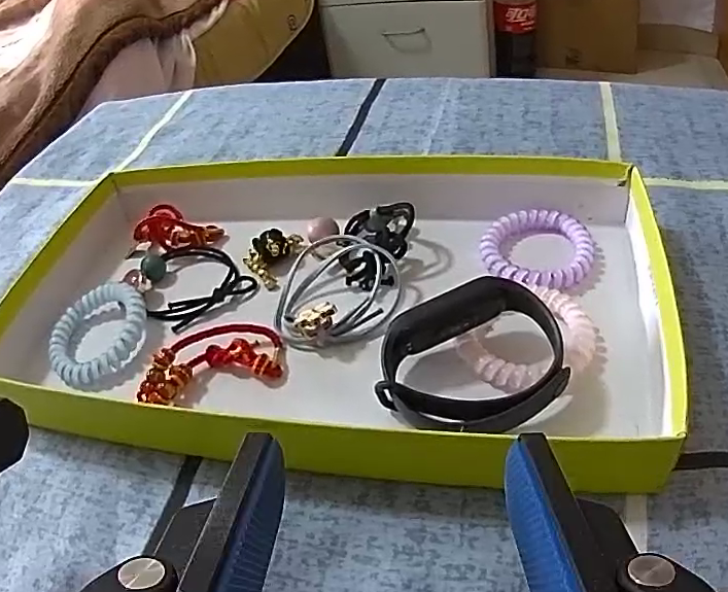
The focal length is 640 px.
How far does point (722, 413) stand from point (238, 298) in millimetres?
207

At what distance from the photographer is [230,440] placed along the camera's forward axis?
8.05 inches

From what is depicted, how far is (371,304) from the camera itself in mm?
255

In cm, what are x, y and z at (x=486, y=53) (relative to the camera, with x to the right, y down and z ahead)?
(27.5, -55.2, 134.8)

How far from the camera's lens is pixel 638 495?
0.18m

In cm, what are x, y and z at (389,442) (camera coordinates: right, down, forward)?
(0.7, 4.3, 18.4)

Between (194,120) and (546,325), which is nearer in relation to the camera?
(546,325)

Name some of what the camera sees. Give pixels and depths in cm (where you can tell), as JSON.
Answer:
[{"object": "lilac coil tie", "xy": [540, 247]}, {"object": "light-blue coil hair tie", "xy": [96, 332]}, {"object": "black wristband", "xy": [475, 355], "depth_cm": 22.9}, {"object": "shallow lime-green tray", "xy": [661, 281], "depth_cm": 21.3}, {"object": "pink coil tie", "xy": [574, 339]}]

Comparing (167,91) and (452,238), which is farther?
(167,91)

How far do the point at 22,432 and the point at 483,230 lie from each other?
0.707ft

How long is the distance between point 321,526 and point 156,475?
69 millimetres

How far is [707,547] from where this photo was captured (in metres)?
0.17

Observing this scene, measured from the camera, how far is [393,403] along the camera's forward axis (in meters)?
0.22

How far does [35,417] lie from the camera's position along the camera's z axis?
0.765ft

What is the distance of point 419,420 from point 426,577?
0.05 metres

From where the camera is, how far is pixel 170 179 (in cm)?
32.8

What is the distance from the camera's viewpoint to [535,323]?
0.24 meters

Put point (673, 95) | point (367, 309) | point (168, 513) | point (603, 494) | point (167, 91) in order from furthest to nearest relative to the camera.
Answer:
point (167, 91), point (673, 95), point (367, 309), point (168, 513), point (603, 494)
